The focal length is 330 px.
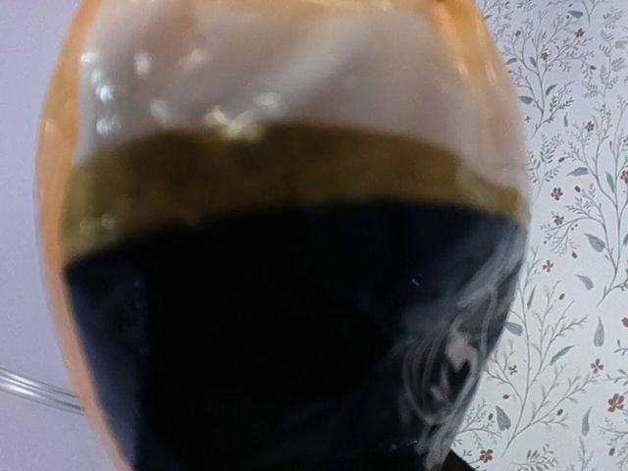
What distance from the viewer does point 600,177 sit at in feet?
0.95

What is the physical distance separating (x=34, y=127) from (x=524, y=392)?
0.82 metres

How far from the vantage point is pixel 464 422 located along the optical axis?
0.34 meters

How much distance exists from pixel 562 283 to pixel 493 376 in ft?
0.45

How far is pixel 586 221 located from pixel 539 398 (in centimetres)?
20.8

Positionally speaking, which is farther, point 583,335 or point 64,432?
point 64,432

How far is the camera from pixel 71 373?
488mm

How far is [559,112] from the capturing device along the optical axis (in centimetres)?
35.5

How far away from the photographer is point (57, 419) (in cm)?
42.3

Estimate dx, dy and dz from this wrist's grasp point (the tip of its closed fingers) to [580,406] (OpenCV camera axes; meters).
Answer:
(0.278, 0.130, 0.140)

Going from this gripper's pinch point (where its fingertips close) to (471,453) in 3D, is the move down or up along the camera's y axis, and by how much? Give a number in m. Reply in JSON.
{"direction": "down", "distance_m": 0.219}

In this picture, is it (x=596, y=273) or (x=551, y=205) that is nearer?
(x=596, y=273)

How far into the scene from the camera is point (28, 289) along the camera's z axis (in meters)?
0.45

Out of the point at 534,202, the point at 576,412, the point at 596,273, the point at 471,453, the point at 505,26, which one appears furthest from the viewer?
the point at 505,26

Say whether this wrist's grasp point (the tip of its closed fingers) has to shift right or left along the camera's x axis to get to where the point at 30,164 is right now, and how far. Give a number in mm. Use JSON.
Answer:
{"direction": "left", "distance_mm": 485}

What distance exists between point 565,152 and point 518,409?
0.32m

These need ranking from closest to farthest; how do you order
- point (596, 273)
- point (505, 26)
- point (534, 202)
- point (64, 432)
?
point (596, 273)
point (534, 202)
point (64, 432)
point (505, 26)

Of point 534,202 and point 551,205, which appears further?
point 534,202

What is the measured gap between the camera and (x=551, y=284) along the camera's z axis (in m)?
0.32

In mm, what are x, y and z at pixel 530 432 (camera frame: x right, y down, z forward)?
(242, 222, 268)

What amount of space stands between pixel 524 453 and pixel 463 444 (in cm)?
8.4

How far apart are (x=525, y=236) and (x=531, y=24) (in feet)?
1.29

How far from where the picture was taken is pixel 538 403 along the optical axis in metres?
0.28

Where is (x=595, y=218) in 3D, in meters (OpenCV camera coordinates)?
(0.326, -0.015, 0.288)

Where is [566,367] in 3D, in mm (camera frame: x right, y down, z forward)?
(274, 146, 265)

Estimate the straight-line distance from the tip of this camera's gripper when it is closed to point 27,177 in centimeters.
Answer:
61.4

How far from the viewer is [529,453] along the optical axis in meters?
0.26
